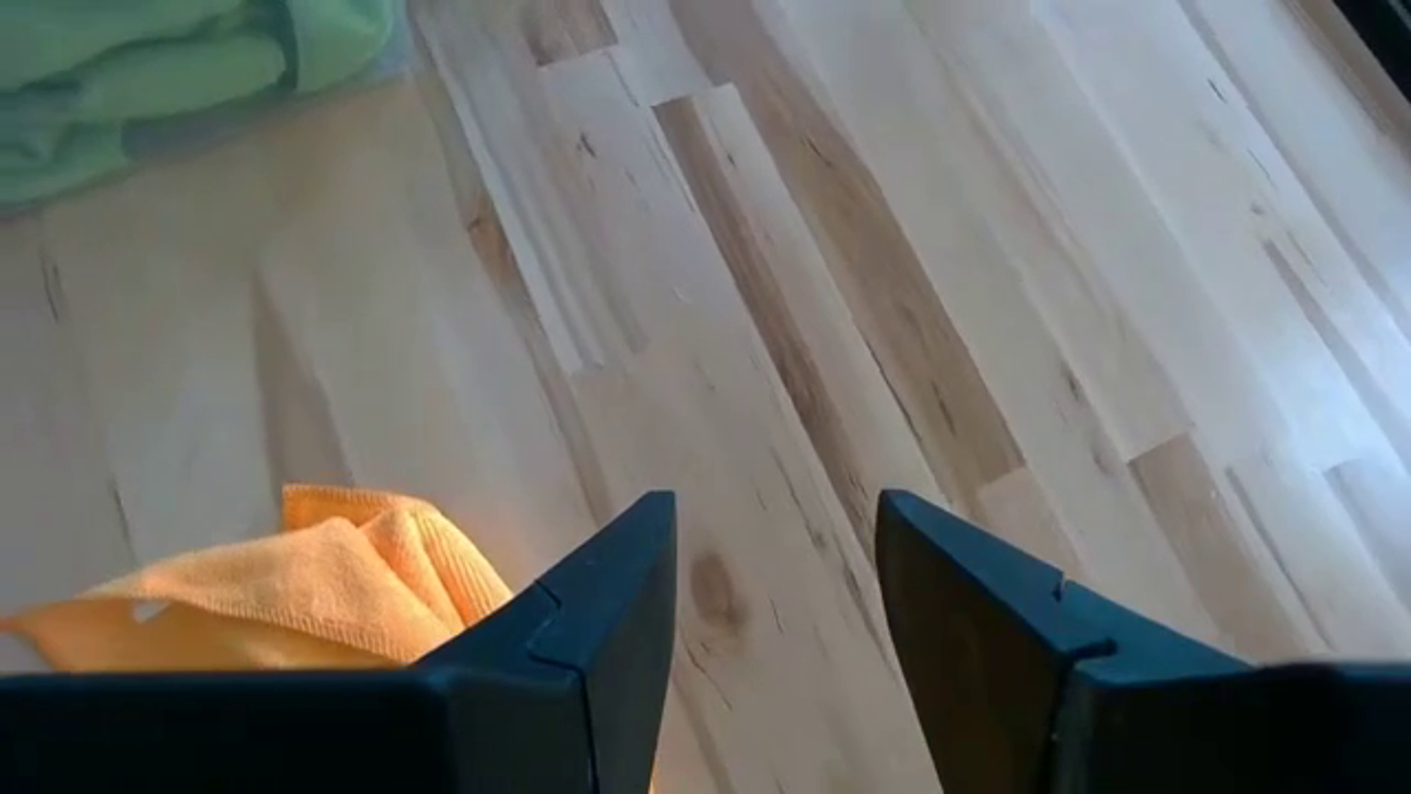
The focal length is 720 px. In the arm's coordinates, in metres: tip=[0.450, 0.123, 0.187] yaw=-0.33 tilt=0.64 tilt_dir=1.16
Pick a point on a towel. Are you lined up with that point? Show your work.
Towel: pixel (311, 583)
Where the gripper would land if lowered straight down: (716, 572)
Gap right in the image ~ -0.140 m
Gap up in the image ~ -0.007 m
Image right, in the arm's axes = (cos(yaw), sin(yaw)) = (cos(-0.33), sin(-0.33)) = (0.946, -0.324)
Image up, in the arm's axes = (-sin(yaw), cos(yaw)) = (0.324, 0.946)
Move = gap right * image right + gap up * image up = -0.140 * (0.946, -0.324) + (-0.007) * (0.324, 0.946) = (-0.135, 0.039) m
New position = tip + move = (0.450, 0.123) + (-0.135, 0.039) = (0.315, 0.162) m
Length of the move = sqrt((-0.135)**2 + 0.039**2) = 0.141 m
Lined up (within 0.02 m)? 0.141 >= 0.02, so no
